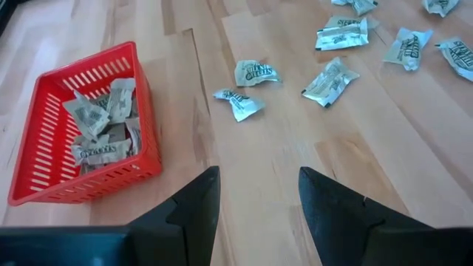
Before I go further, how long is the pale packet near (253, 72), in cm? No need to be exact. 5 centimetres
From where the camera stands, is the red basket or the pale packet near (253, 72) closer? The red basket
Kindly provide the distance between the pale packet near (253, 72) and the red basket near (61, 189). In cm, please. No need to be exact. 21 centimetres
